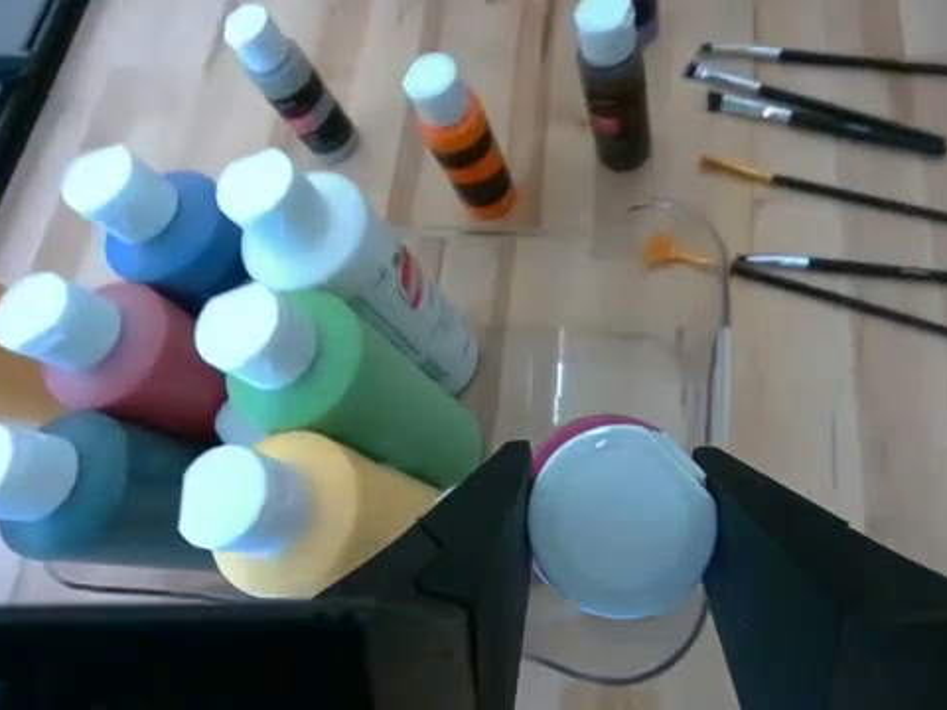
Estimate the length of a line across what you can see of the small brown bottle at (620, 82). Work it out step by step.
Actual size: about 2.9 cm
Edge pixels: (585, 89), (643, 79)
Size in the image = sqrt((643 - 585)^2 + (89 - 79)^2) = 59 px
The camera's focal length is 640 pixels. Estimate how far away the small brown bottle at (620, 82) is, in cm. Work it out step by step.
Depth = focal length * actual size / size in the image = 640 * 2.9 / 59 = 31.5 cm
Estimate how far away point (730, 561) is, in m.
0.086
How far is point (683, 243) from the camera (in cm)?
35.2
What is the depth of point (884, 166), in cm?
34.4
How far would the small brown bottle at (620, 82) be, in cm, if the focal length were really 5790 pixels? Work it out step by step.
Depth = focal length * actual size / size in the image = 5790 * 2.9 / 59 = 284.6 cm
